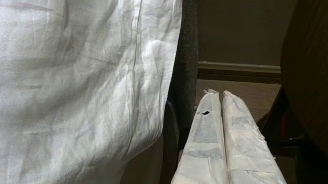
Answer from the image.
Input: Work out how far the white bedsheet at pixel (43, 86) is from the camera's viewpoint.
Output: 16.8 cm
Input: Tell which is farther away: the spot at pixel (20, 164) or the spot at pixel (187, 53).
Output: the spot at pixel (187, 53)
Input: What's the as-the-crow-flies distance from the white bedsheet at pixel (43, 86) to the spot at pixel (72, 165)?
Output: 5.0 cm
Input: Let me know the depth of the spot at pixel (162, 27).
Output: 24.2 cm
